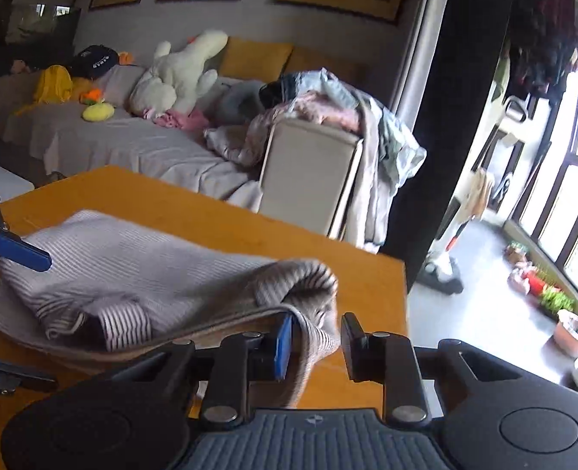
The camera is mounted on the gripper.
- Say the depth of the spot at column 436, row 209. Tell me briefly.
- Estimated at 125.9cm.
- Order the spot at column 134, row 246 and the spot at column 411, row 391 by distance to the camera: which is closest? Answer in a sentence.
- Pretty sure it's the spot at column 411, row 391.
- please estimate depth for the spot at column 97, row 127
Answer in a sentence.
- Its depth is about 118.9cm.
